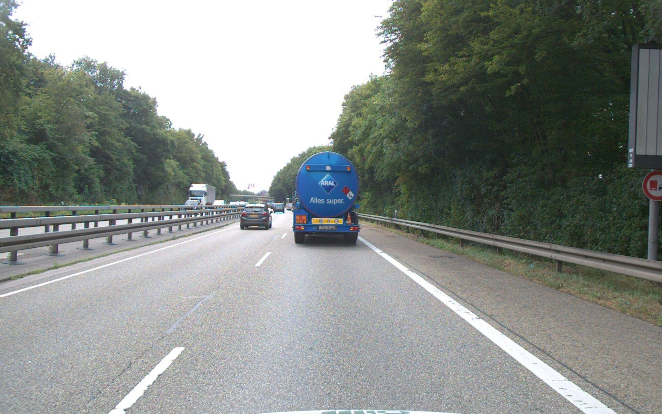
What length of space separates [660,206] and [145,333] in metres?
11.0

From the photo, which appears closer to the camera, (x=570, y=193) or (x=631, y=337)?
(x=631, y=337)

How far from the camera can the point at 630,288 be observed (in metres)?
9.76

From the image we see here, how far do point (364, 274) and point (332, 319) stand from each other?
4974 millimetres

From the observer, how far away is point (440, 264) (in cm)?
1475

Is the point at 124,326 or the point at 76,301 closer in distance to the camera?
the point at 124,326

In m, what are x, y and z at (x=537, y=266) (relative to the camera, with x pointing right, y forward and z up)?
(4.79, 13.27, -1.43)

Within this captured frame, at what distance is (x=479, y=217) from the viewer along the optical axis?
25.3m

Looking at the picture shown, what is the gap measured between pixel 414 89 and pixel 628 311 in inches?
537

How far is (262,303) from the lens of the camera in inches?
340

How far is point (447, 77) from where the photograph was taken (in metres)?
15.3

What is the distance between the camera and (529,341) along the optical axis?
6467 millimetres

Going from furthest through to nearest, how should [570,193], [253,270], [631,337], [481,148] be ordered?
[481,148]
[570,193]
[253,270]
[631,337]

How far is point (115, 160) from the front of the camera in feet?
220

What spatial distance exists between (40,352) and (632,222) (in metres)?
12.6

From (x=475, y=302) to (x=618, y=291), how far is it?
2624 mm

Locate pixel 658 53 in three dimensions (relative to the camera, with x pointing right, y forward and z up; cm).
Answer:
(639, 1104, 284)

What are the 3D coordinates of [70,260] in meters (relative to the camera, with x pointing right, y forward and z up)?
(-6.73, 14.07, -1.37)

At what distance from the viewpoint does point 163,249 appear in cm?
1846

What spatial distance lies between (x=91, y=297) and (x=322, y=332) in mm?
4356

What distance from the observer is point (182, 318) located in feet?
24.1

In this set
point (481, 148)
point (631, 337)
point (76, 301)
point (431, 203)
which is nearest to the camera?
point (631, 337)

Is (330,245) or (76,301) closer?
(76,301)
